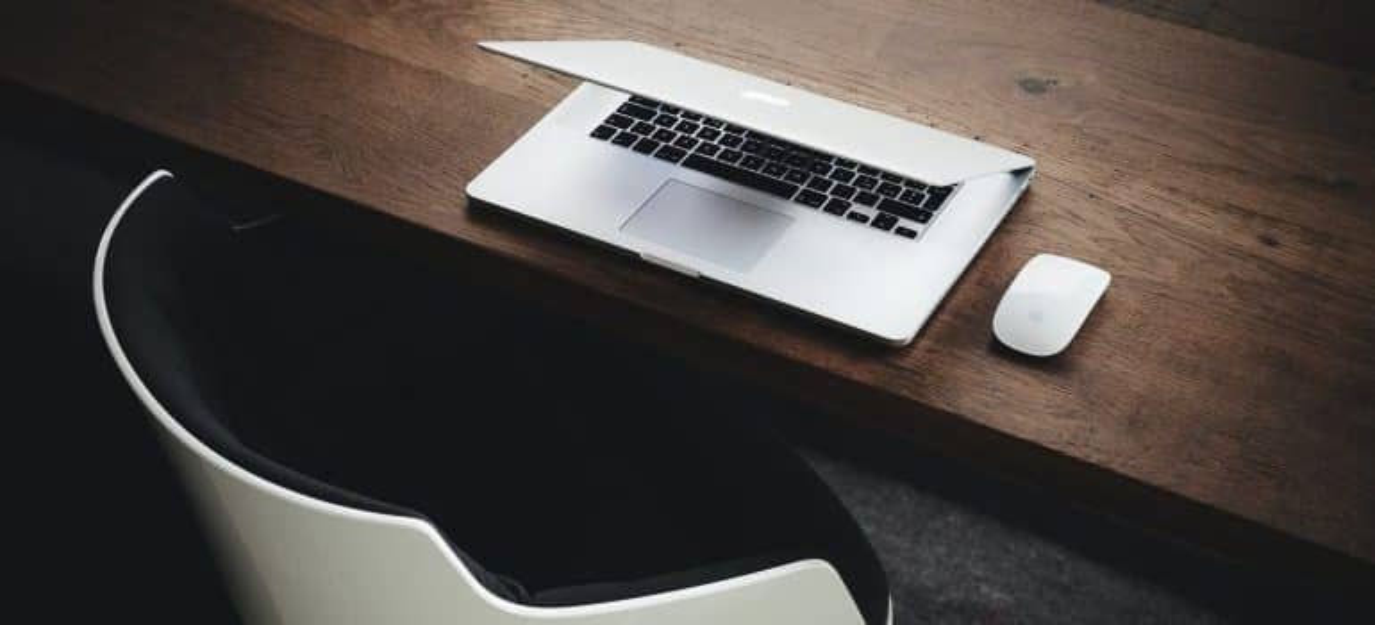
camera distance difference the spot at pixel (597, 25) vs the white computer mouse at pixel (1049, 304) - 0.30 metres
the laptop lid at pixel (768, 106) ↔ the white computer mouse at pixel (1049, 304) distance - 0.24 metres
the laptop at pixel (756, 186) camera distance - 1.59 metres
